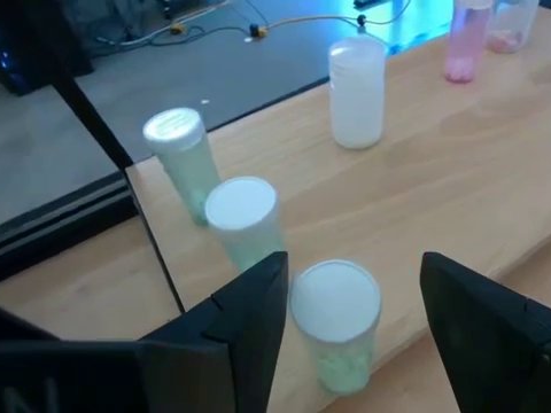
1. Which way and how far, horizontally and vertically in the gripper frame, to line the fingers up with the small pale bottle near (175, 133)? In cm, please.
7.8 cm left, 3.0 cm up
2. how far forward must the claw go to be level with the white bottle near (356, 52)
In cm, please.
13.1 cm
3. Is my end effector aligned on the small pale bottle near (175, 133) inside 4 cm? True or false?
False
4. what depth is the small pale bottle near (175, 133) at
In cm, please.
17.2 cm
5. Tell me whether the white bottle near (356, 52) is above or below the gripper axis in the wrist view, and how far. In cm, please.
6.8 cm up
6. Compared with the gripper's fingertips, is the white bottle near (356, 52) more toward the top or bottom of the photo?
Top
